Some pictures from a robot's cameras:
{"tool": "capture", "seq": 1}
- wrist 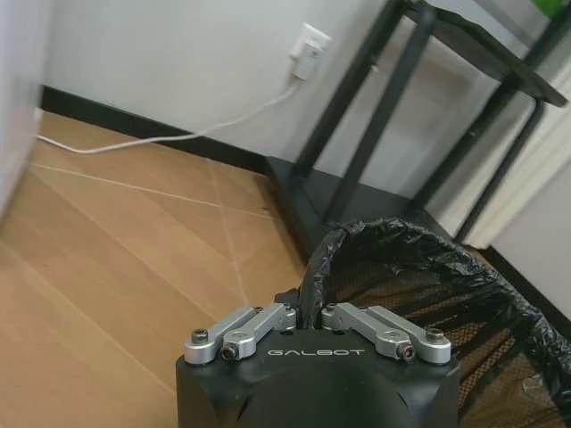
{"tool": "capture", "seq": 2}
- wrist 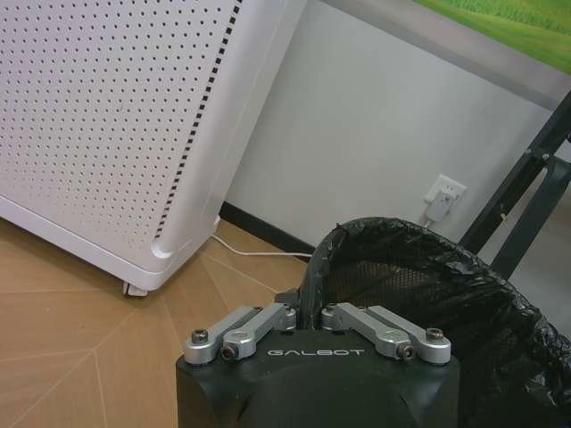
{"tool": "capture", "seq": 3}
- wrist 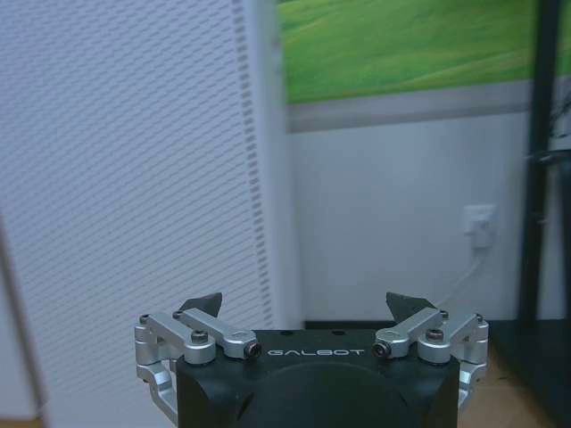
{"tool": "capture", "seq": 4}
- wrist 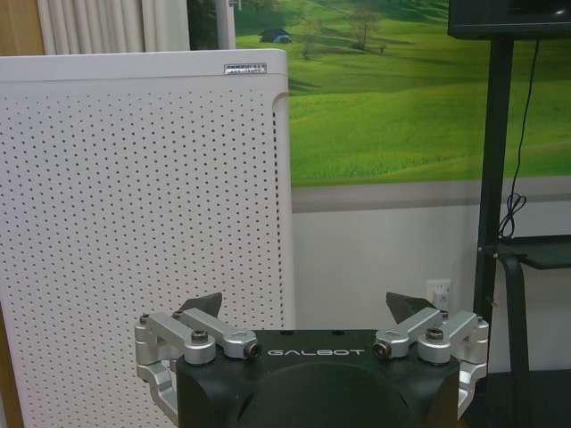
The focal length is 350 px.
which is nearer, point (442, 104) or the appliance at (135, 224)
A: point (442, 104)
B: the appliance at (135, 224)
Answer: B: the appliance at (135, 224)
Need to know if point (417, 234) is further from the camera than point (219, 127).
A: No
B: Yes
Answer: B: Yes
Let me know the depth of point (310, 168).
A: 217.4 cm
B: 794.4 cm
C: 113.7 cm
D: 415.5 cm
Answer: C: 113.7 cm
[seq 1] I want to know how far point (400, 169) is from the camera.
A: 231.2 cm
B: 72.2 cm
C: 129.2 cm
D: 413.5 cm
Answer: C: 129.2 cm
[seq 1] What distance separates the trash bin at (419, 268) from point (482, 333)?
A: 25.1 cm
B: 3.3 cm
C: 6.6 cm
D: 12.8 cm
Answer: C: 6.6 cm
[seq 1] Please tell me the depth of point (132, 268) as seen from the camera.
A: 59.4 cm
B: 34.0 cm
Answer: A: 59.4 cm
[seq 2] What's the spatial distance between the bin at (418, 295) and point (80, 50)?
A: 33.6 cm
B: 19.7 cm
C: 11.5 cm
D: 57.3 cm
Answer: D: 57.3 cm
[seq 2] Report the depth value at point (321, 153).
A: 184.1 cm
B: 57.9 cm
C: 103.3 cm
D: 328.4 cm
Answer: C: 103.3 cm
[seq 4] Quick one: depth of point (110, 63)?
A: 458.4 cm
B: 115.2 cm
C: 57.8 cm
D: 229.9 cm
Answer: C: 57.8 cm
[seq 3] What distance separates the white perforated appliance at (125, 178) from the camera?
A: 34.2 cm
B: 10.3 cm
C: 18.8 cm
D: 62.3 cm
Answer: D: 62.3 cm
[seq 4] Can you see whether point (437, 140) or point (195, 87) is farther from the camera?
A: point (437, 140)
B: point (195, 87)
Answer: A: point (437, 140)
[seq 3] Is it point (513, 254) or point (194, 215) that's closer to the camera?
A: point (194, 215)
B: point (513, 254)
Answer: A: point (194, 215)
